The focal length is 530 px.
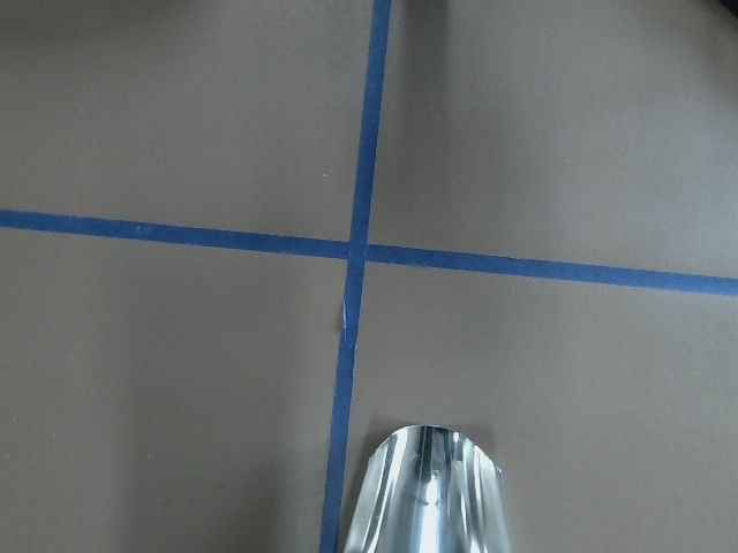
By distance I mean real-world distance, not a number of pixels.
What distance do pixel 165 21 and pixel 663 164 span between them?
0.965 feet

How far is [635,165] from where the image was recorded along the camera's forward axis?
0.305 meters

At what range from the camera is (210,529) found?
0.971 feet

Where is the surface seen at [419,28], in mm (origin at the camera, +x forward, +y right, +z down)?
(302, 28, -140)

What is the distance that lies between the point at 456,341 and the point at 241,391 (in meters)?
0.123

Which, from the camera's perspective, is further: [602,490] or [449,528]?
[602,490]

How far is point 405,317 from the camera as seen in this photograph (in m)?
0.300

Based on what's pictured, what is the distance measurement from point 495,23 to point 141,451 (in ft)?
1.025

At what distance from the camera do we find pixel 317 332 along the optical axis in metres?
0.299

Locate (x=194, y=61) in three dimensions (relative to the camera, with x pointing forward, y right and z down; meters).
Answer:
(0.299, -0.099, -0.120)

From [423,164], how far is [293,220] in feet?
0.263

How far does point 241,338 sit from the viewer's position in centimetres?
29.8

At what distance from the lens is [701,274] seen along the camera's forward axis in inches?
12.03

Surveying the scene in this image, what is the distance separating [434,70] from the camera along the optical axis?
0.992 feet

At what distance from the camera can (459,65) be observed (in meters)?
0.303

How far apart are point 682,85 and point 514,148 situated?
0.342 feet

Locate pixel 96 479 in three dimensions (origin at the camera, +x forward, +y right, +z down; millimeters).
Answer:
(295, -152, 114)

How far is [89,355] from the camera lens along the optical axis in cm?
29.6

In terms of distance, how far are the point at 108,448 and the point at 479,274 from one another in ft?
0.748
